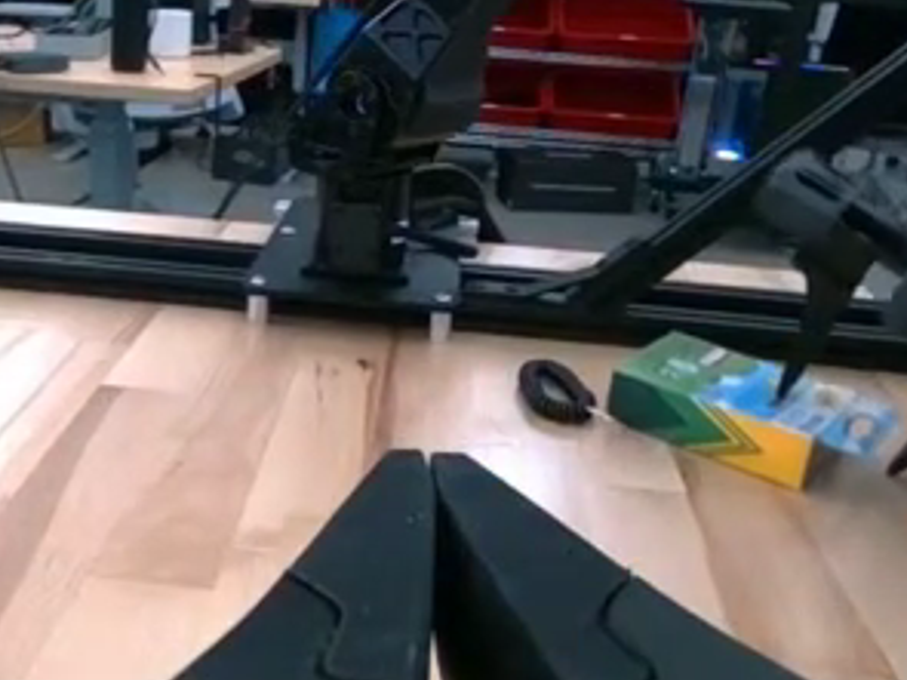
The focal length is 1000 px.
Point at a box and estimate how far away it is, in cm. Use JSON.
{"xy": [690, 398], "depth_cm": 46.5}
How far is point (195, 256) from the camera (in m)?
0.649
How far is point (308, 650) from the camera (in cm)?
6.3
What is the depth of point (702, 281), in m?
0.682
